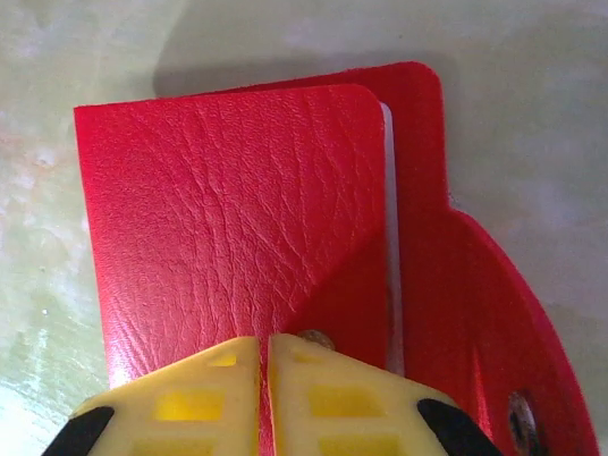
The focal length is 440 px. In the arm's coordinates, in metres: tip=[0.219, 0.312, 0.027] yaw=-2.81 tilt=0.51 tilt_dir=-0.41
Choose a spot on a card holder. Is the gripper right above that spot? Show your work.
Card holder: at (231, 205)
Where the gripper would land: (289, 328)
Gap right in the picture: about -0.007 m
Gap up in the picture: about 0.032 m
Picture right, in the arm's axes = (cos(yaw), sin(yaw)) = (cos(-2.81), sin(-2.81)) = (-0.946, -0.326)
Picture up, in the arm's axes = (-sin(yaw), cos(yaw)) = (0.326, -0.946)
Move = gap right * picture right + gap up * picture up = -0.007 * (-0.946, -0.326) + 0.032 * (0.326, -0.946) = (0.017, -0.028) m
Target = tip + move = (0.219, 0.312) + (0.017, -0.028) = (0.236, 0.284) m
Distance to move = sqrt(0.017^2 + (-0.028)^2) = 0.033 m
Lined up (within 0.02 m)? 0.033 >= 0.02, so no
